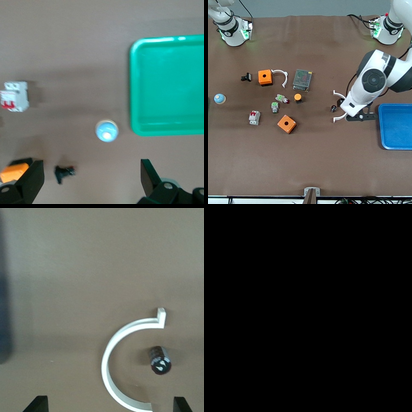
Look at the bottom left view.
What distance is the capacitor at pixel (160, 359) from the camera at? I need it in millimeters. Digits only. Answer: 309
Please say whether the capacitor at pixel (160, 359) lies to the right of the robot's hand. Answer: yes
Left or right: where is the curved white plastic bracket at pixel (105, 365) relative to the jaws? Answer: left
